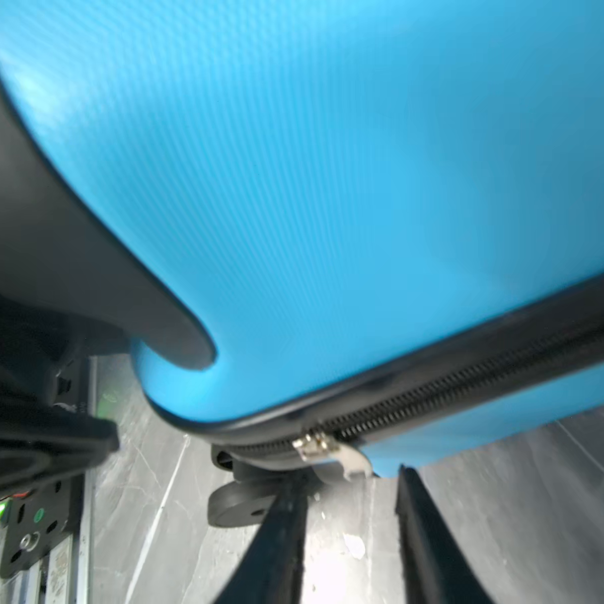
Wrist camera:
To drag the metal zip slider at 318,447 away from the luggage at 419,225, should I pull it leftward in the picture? yes
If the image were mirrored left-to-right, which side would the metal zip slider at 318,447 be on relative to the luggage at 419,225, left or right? right
